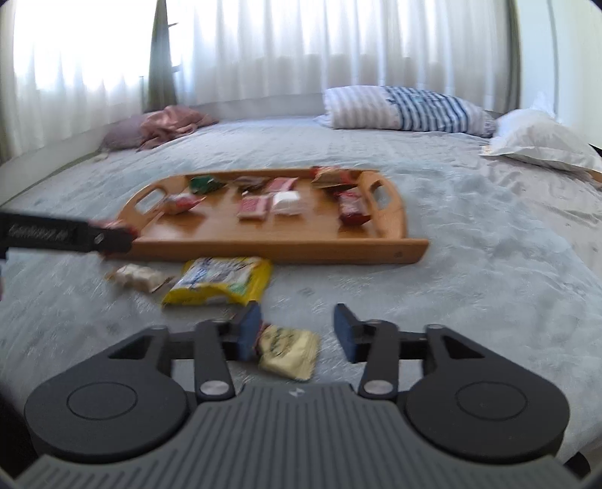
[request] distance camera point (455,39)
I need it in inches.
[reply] 46.5 inches
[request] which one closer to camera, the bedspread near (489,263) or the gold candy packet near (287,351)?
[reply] the gold candy packet
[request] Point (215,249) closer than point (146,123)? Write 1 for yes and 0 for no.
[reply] 1
